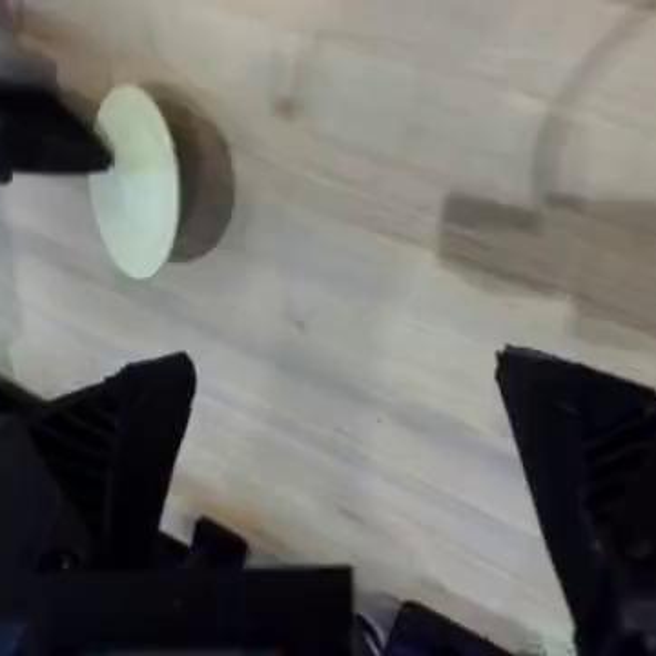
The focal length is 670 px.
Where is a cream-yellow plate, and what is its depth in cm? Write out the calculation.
Location: (137, 188)
Opposite edges: (134, 86), (134, 276)
Apparent size = 276 - 86 = 190 px
Actual size ≈ 11.4 cm
Depth = focal length * actual size / apparent size = 670 * 11.4 / 190 = 40.2 cm
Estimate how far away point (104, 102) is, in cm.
41.2
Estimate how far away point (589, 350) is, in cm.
34.2
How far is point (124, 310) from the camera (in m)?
0.480
